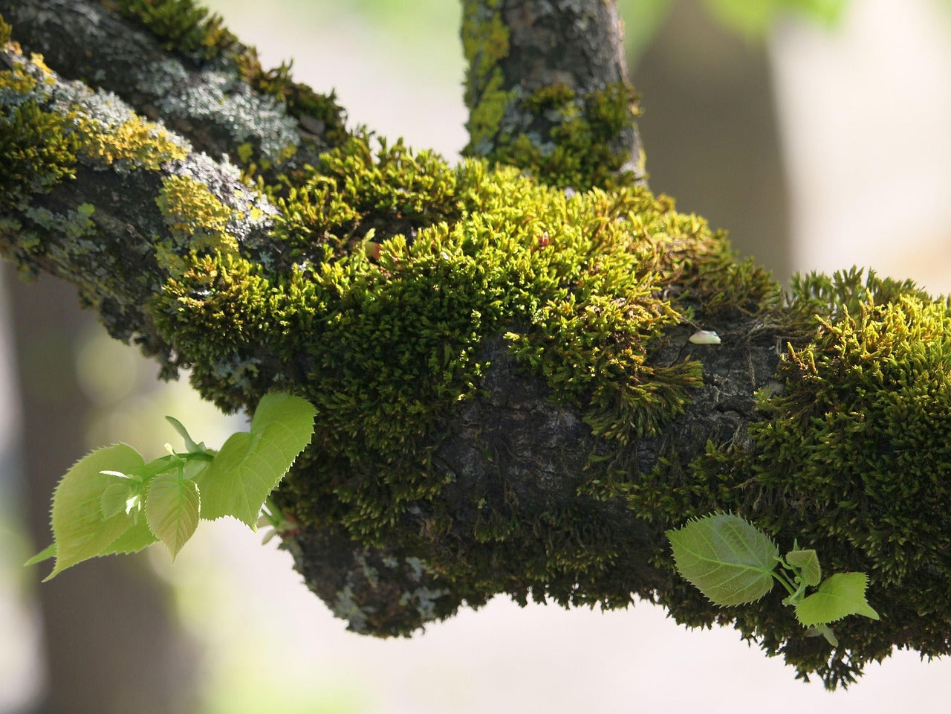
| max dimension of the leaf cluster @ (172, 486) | 3.7 inches |
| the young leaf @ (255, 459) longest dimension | 1.8 inches |
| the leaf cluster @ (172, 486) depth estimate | 10.6 inches |
